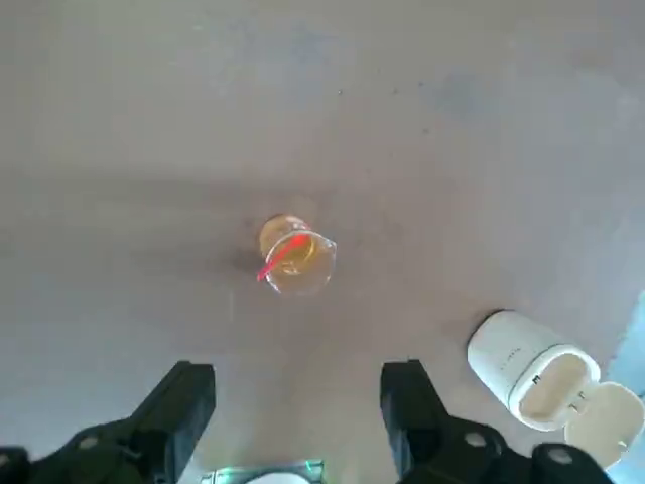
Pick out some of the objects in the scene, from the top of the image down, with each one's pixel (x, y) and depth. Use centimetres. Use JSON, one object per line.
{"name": "red stirring stick", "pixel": [297, 240], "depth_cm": 47.1}
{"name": "clear glass beaker", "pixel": [306, 267], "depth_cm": 47.9}
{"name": "white canister with lid", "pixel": [547, 382], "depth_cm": 56.2}

